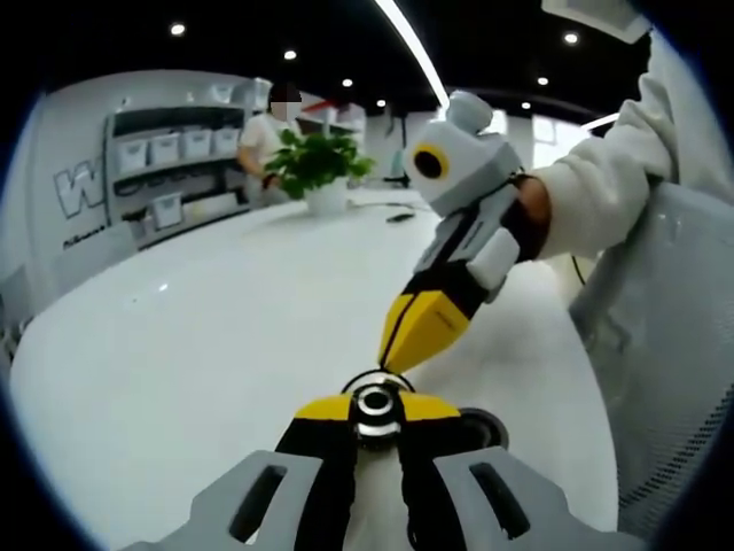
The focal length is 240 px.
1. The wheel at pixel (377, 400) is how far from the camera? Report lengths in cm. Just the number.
11.8
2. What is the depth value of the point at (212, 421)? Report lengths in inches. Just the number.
4.5
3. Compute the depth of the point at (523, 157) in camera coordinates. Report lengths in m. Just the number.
3.672
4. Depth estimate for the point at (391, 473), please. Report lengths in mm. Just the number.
96
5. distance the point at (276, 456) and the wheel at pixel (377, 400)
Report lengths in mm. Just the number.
72
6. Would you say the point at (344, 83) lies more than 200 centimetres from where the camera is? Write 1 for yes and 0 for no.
1
